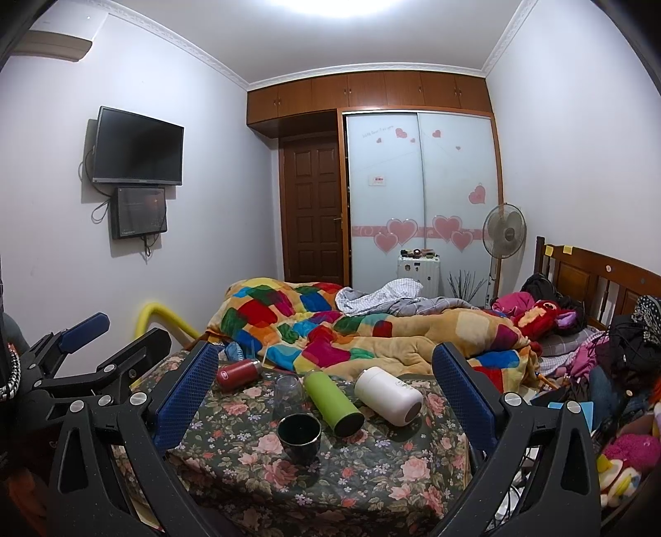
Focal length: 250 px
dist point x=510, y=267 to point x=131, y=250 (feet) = 9.3
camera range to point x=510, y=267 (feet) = 5.9
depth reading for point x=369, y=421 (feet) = 1.5
